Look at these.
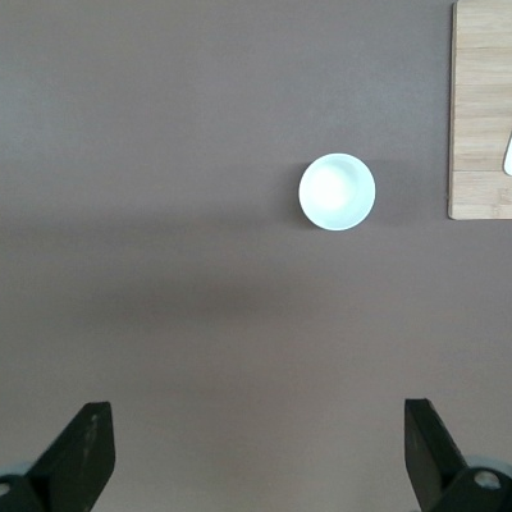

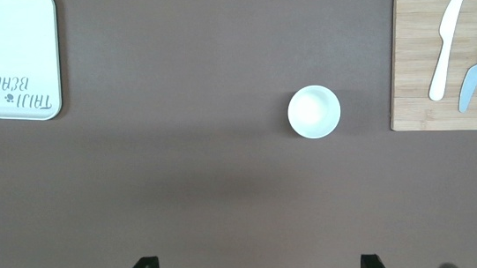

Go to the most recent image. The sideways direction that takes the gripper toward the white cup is right.
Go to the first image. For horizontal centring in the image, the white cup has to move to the left.
